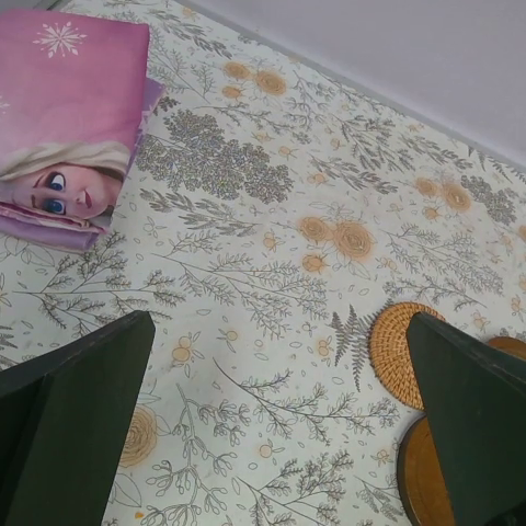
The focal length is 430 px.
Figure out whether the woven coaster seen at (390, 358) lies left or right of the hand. The answer is right.
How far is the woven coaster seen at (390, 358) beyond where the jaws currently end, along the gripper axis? 9.4 cm or so.
